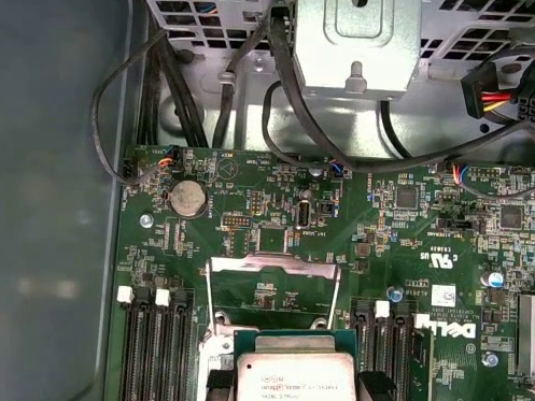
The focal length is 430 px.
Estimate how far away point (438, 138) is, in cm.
25.5
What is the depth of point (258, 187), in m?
0.24
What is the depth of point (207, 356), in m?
0.23
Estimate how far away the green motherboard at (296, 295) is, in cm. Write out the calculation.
True span ≈ 22.0 cm
Edges: (116, 287), (522, 307)
Apparent span = √((522 − 116)² + (307 − 287)²) = 406 px
Distance = focal length × true span ÷ apparent span = 430 × 22.0 ÷ 406 = 23.3 cm
